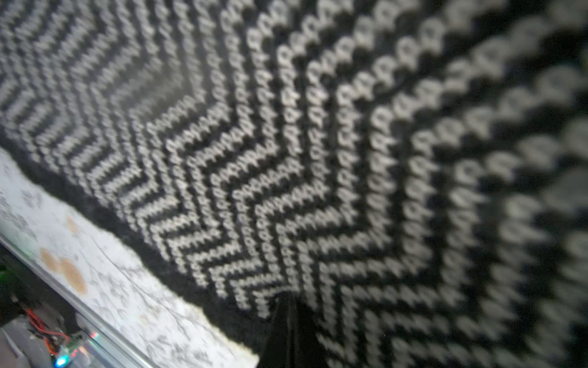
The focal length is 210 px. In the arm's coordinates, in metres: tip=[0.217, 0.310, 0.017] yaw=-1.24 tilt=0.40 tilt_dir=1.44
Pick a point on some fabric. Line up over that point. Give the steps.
Fabric: pixel (287, 160)
Going straight down, the gripper lands at: (292, 301)
Gap right in the picture ≈ 0.001 m
Gap up in the picture ≈ 0.063 m
Picture right, in the arm's axes = (cos(yaw), sin(yaw)) = (cos(-1.24), sin(-1.24)) = (0.325, -0.946)
Picture up, in the arm's axes = (-sin(yaw), cos(yaw)) = (0.946, 0.325)
Move = gap right * picture right + gap up * picture up = 0.001 * (0.325, -0.946) + 0.063 * (0.946, 0.325) = (0.060, 0.020) m
Goal = tip + move = (0.217, 0.310) + (0.060, 0.020) = (0.277, 0.330) m
Length of the move = sqrt(0.060^2 + 0.020^2) = 0.063 m
Lined up before the move (within 0.02 m)? 0.063 >= 0.02, so no
